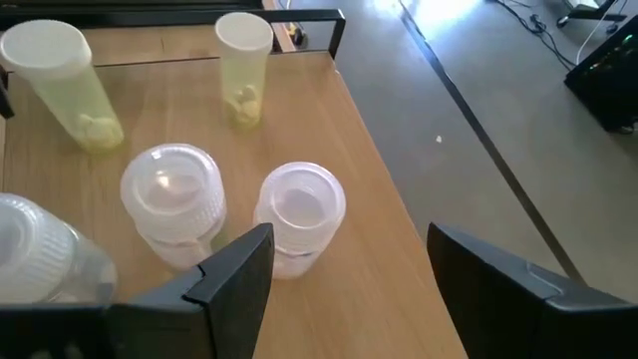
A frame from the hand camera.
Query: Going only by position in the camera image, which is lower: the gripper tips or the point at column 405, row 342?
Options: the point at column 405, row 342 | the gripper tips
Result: the point at column 405, row 342
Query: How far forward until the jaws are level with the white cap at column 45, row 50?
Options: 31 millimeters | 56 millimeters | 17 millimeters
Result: 31 millimeters
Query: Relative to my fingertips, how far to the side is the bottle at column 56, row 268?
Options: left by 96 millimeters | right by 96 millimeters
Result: left by 96 millimeters
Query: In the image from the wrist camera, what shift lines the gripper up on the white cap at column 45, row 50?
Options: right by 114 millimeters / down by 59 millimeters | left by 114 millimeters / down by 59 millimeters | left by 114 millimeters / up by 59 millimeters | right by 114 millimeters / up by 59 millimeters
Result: left by 114 millimeters / up by 59 millimeters
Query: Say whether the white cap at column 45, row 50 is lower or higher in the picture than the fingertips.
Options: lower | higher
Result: higher
